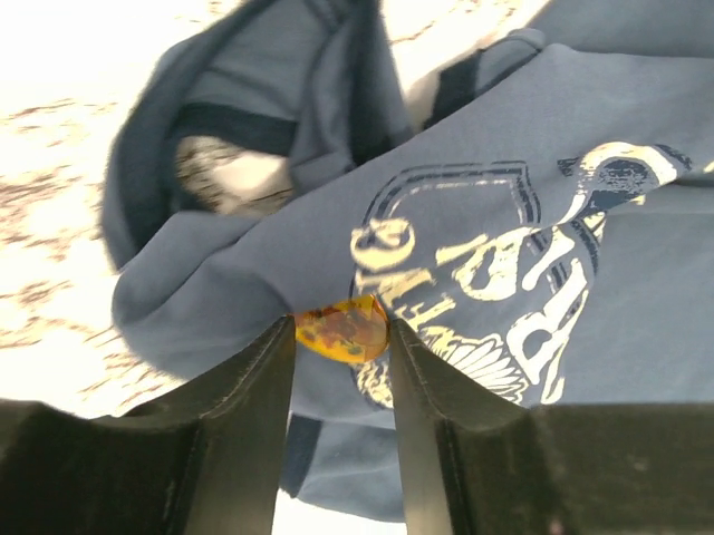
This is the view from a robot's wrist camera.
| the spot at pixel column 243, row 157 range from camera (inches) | 6.8 |
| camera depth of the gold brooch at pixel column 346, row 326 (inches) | 5.4 |
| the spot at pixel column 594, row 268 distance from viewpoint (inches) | 5.9 |
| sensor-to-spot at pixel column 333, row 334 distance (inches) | 5.4 |
